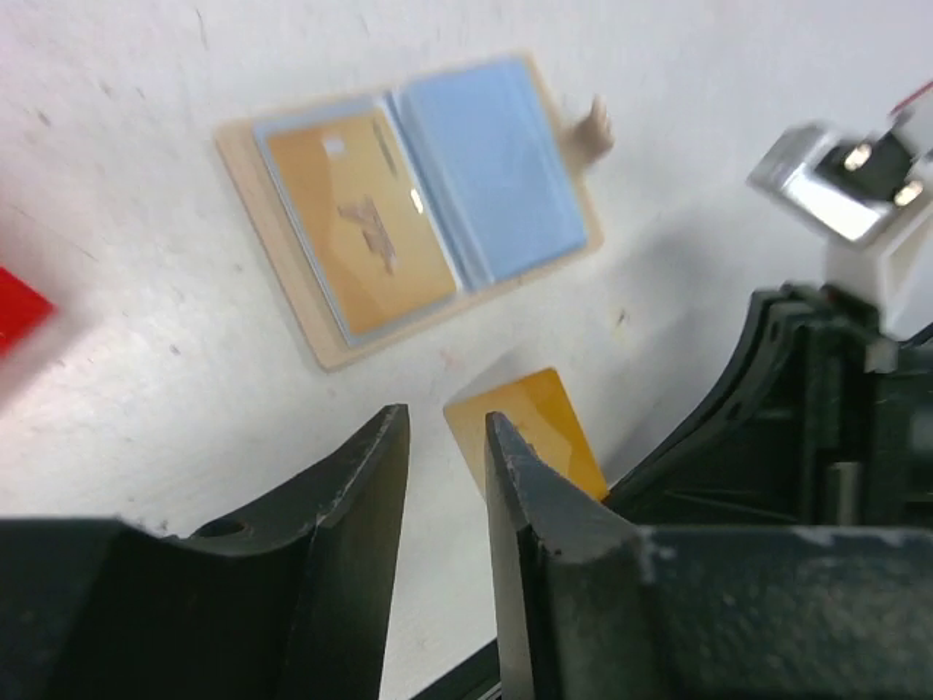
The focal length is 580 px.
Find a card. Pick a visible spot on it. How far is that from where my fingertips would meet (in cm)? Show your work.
Where the fingertips would meet: pixel (444, 422), depth ≈ 14.9 cm
Card: pixel (344, 175), depth ≈ 23.6 cm
Ahead = object depth - fingertip depth = 23.6 - 14.9 = 8.7 cm
Right of the fingertips ≈ -4.4 cm
Down from the fingertips ≈ -9.2 cm
Straight-line distance = √(ahead² + right² + down²) = √(8.7² + (-4.4)² + (-9.2)²) = 13.4 cm
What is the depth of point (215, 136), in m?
0.225
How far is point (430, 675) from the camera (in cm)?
24.7
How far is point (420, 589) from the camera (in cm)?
24.7
